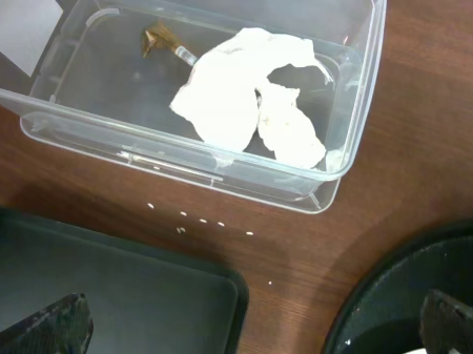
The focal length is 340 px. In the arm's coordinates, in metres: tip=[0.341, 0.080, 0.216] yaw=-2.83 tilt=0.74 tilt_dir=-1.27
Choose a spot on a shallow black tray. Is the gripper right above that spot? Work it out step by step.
Shallow black tray: pixel (147, 305)
Going straight down, the gripper lands at: (252, 295)
Error right in the picture ≈ -0.096 m
Error up in the picture ≈ -0.010 m
Picture right, in the arm's axes = (cos(yaw), sin(yaw)) = (cos(-2.83), sin(-2.83)) = (-0.952, -0.307)
Picture up, in the arm's axes = (-sin(yaw), cos(yaw)) = (0.307, -0.952)
Move = error right × picture right + error up × picture up = -0.096 × (-0.952, -0.307) + (-0.010) × (0.307, -0.952) = (0.088, 0.039) m
Target = tip + move = (0.341, 0.080) + (0.088, 0.039) = (0.429, 0.119) m
Distance to move = √(0.088² + 0.039²) = 0.096 m
Lined up (within 0.02 m)? 0.096 ≥ 0.02, so no
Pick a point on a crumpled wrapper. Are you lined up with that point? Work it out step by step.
Crumpled wrapper: pixel (247, 95)
Going straight down, the gripper lands at: (252, 295)
Error right in the picture ≈ -0.009 m
Error up in the picture ≈ 0.180 m
Picture right, in the arm's axes = (cos(yaw), sin(yaw)) = (cos(-2.83), sin(-2.83)) = (-0.952, -0.307)
Picture up, in the arm's axes = (-sin(yaw), cos(yaw)) = (0.307, -0.952)
Move = error right × picture right + error up × picture up = -0.009 × (-0.952, -0.307) + 0.180 × (0.307, -0.952) = (0.064, -0.169) m
Target = tip + move = (0.341, 0.080) + (0.064, -0.169) = (0.405, -0.089) m
Distance to move = √(0.064² + (-0.169)²) = 0.181 m
Lined up (within 0.02 m)? 0.181 ≥ 0.02, so no
